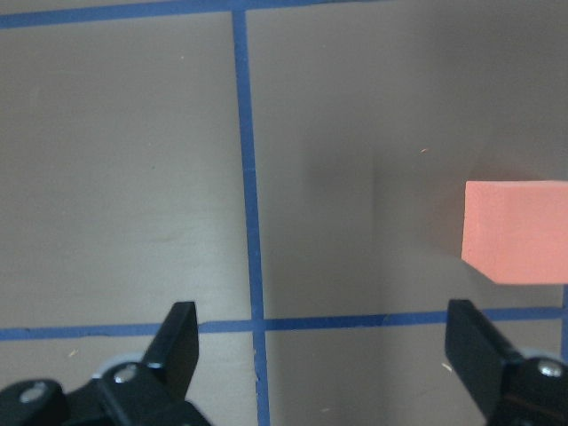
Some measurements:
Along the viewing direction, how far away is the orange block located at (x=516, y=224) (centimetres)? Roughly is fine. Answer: around 25 cm
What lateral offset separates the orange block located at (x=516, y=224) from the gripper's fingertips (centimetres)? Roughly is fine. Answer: right by 12 cm
